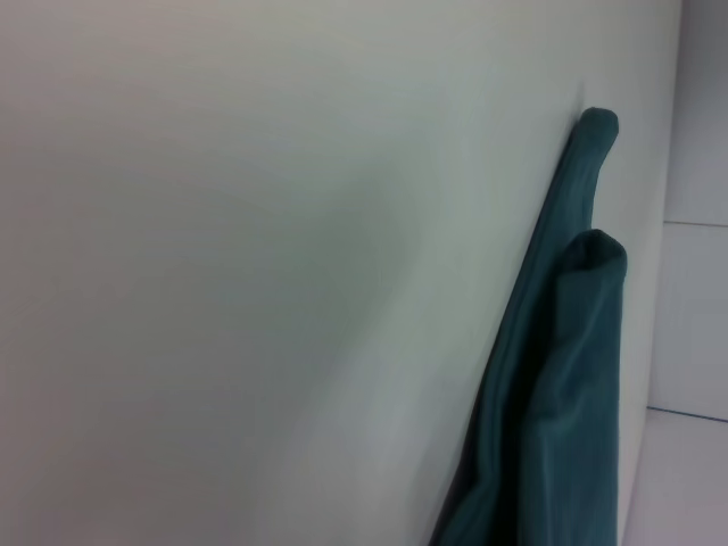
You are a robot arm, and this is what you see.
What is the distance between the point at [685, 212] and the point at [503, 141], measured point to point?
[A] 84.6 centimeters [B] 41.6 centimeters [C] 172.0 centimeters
[A]
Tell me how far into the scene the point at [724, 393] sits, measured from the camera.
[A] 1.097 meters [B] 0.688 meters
[A]
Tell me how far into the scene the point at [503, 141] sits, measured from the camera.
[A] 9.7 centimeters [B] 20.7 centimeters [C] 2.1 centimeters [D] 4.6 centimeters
[B]
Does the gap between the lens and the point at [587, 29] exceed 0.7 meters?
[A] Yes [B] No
[B]
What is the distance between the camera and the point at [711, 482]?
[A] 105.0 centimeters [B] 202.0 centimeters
[A]
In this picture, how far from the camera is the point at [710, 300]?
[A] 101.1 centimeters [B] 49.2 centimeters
[A]
